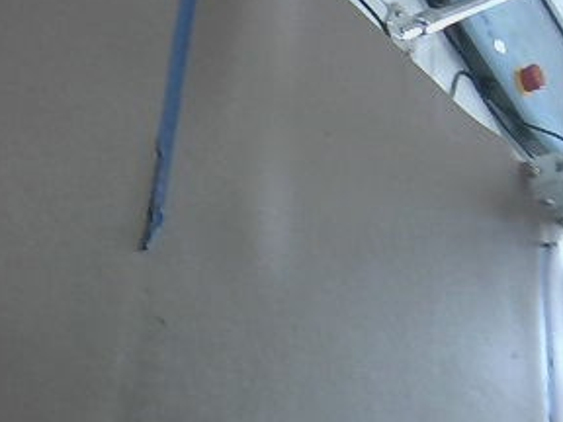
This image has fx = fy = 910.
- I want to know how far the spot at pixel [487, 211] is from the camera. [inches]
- roughly 26.7in
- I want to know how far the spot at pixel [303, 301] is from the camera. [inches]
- roughly 18.7in
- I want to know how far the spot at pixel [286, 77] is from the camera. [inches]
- roughly 20.6in
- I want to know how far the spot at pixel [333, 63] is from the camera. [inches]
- roughly 22.4in
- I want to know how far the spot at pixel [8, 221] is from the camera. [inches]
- roughly 13.4in
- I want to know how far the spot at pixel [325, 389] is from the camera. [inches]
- roughly 18.4in
